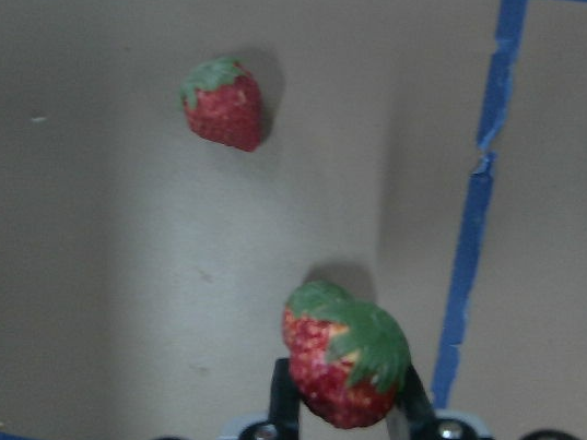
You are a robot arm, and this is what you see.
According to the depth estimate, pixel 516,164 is 19.5 cm from the camera.
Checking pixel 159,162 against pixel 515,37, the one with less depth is pixel 515,37.
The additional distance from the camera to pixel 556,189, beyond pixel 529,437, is 8.6 cm.
